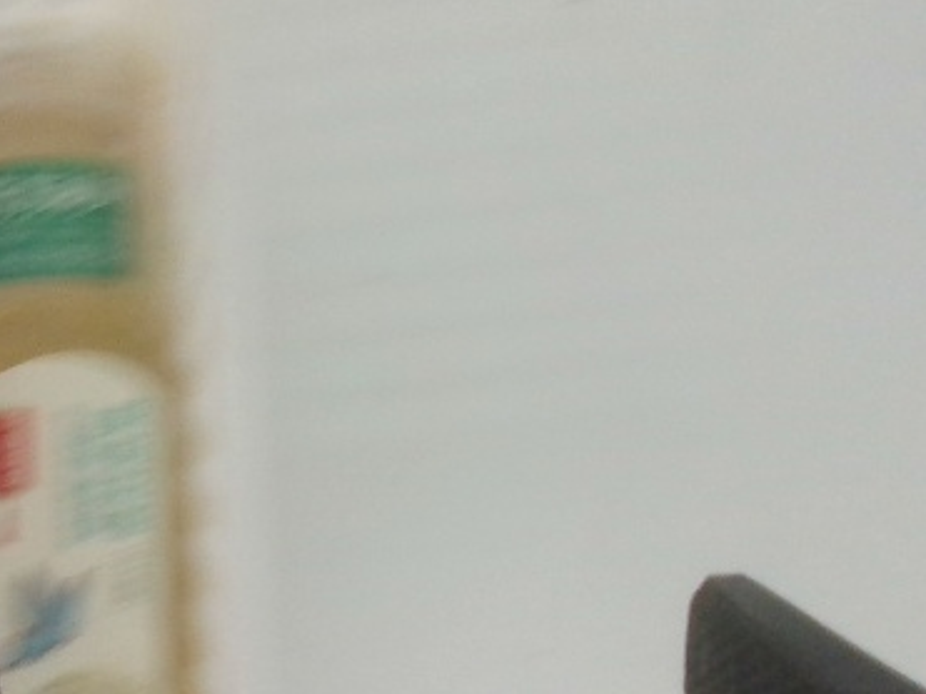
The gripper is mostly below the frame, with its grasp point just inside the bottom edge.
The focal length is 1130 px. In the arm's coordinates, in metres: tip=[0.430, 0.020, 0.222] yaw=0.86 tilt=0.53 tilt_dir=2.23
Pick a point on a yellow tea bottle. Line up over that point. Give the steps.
Yellow tea bottle: pixel (53, 527)
Going straight down, the gripper lands at: (256, 612)
Offset right in the image ≈ -0.047 m
Offset up in the image ≈ 0.023 m
Image right, in the arm's axes = (cos(yaw), sin(yaw)) = (cos(0.86), sin(0.86)) = (0.652, 0.758)
Image up, in the arm's axes = (-sin(yaw), cos(yaw)) = (-0.758, 0.652)
Move = offset right × image right + offset up × image up = -0.047 × (0.652, 0.758) + 0.023 × (-0.758, 0.652) = (-0.048, -0.021) m
New position = tip + move = (0.430, 0.020) + (-0.048, -0.021) = (0.382, -0.001) m
Distance to move = √((-0.048)² + (-0.021)²) = 0.052 m
Lined up before moving (within 0.02 m)? 0.052 ≥ 0.02, so no
